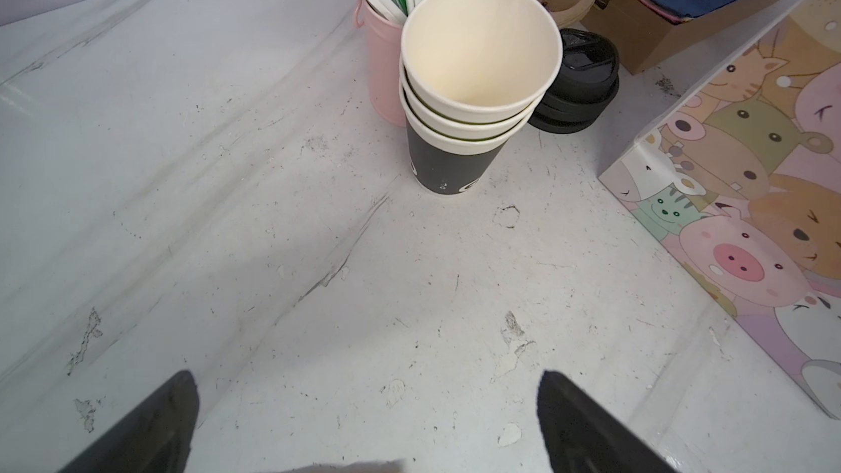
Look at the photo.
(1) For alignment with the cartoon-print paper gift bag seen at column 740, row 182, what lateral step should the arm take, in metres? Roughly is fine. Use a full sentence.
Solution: The arm's lateral step to align the jaws with the cartoon-print paper gift bag seen at column 740, row 182 is 0.22 m to the right.
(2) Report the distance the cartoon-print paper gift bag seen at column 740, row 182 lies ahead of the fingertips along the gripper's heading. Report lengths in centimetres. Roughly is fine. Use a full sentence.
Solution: The remaining forward travel before the fingers are even with the cartoon-print paper gift bag seen at column 740, row 182 is 12 cm.
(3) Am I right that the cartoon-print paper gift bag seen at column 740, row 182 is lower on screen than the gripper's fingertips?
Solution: No.
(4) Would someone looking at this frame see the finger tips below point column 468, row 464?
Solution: No.
